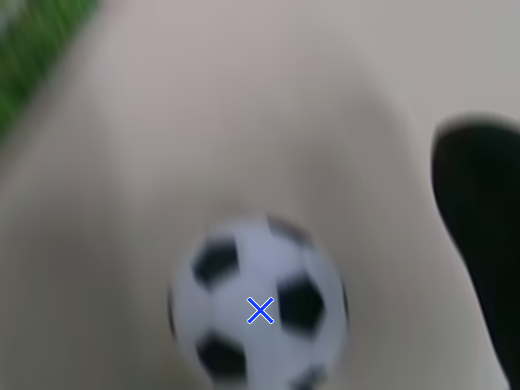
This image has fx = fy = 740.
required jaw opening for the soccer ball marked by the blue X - 2.4 centimetres.
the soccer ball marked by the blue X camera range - 9.6 centimetres.
